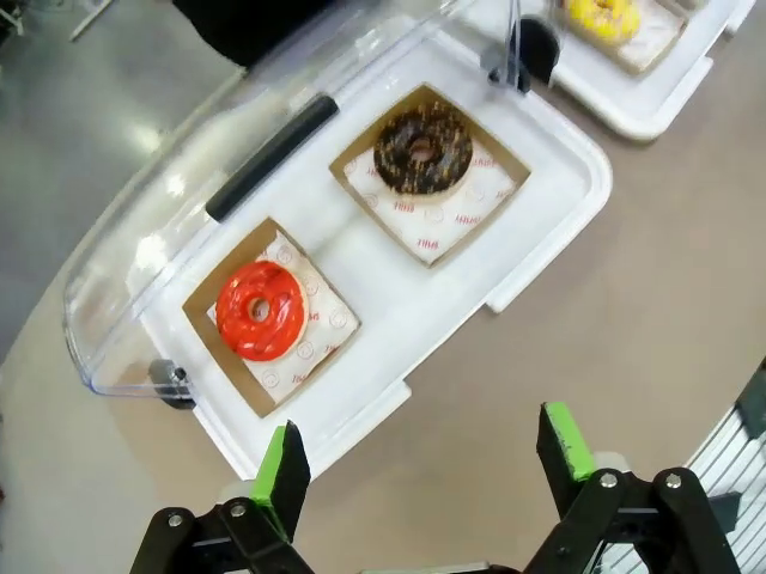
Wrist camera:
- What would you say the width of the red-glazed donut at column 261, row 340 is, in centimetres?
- I'd put it at 8.8 cm.
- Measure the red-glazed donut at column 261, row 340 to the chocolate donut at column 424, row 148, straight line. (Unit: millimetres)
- Roughly 228 mm in a straight line.
